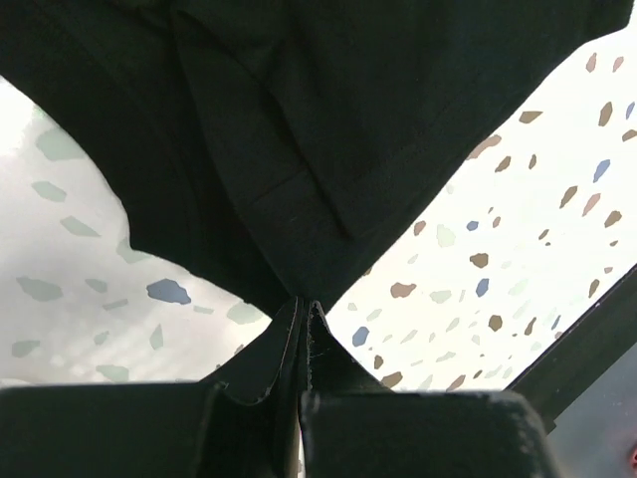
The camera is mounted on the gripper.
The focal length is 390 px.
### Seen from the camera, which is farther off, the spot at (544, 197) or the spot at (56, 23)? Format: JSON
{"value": "spot at (544, 197)"}

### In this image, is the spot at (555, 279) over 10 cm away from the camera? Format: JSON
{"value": true}

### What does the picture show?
A dark gripper with its tips at the edge of a black cloth garment lying on a white, multicolored-speckled surface.

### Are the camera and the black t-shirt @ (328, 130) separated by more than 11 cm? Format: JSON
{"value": true}

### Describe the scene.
A piece of black fabric, which looks like a folded garment, lies on a white surface with a terrazzo-like pattern of brown, blue and pale green flecks. Dark gripper fingers reach in from the bottom, with their tips at the lower end of the fabric. A dark edge and a greyish area are visible at the lower right.

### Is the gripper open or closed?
Closed, or nearly so

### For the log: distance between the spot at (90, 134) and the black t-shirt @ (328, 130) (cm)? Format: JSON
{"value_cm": 9.9}

